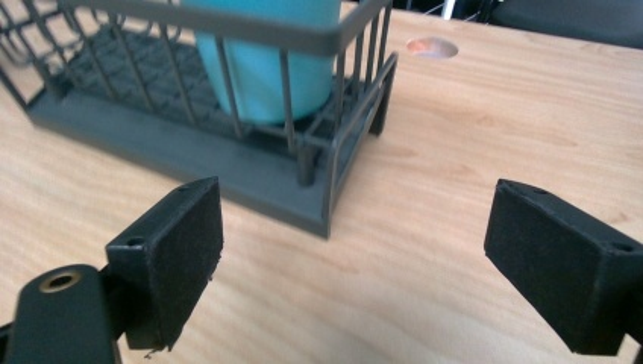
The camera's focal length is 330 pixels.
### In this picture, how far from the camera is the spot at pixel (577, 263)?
2.5 in

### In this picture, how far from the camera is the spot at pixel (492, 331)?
5.4 in

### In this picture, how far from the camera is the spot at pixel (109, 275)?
2.4 in

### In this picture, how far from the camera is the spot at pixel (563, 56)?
12.3 in

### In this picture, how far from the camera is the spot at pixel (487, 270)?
6.2 in

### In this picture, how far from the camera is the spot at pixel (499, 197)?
3.3 in

